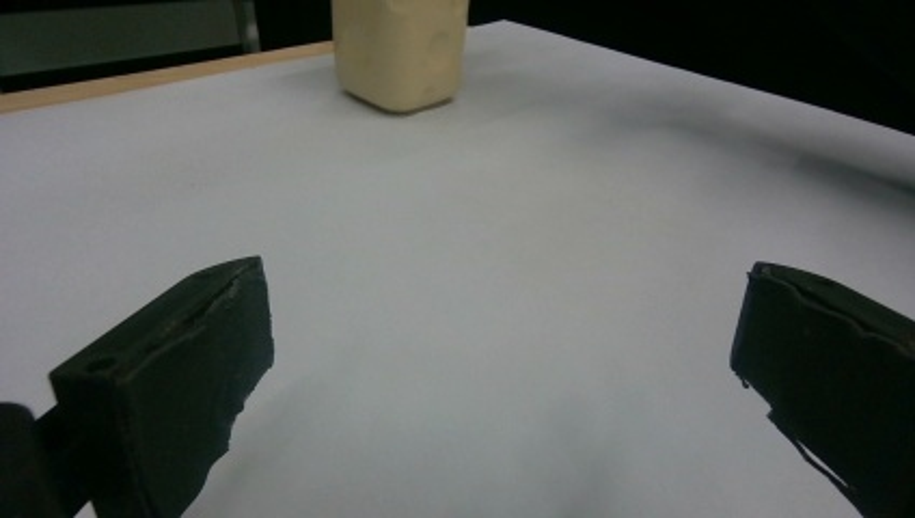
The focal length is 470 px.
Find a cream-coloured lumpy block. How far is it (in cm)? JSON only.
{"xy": [398, 37], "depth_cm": 32.6}
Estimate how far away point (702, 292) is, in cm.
23.4
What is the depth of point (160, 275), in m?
0.206
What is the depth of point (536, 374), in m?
0.184
